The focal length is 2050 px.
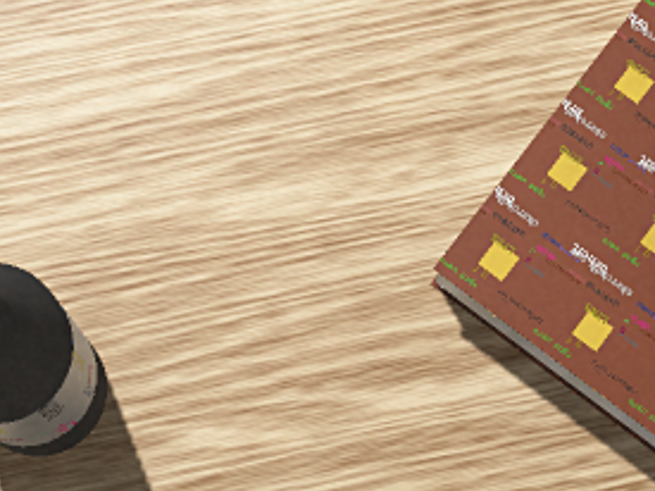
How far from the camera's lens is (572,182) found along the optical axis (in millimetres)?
907

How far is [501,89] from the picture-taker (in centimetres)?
95.4

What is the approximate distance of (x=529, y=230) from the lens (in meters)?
0.903

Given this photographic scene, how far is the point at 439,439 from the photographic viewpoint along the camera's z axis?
92.0 cm

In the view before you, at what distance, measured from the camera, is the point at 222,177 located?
94.7 cm

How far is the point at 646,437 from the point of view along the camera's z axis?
0.911m

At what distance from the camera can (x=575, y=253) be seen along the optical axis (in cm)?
90.1

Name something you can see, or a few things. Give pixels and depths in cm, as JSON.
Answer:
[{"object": "bottle", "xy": [1, 351], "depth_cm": 75.3}]

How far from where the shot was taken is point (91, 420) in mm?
908
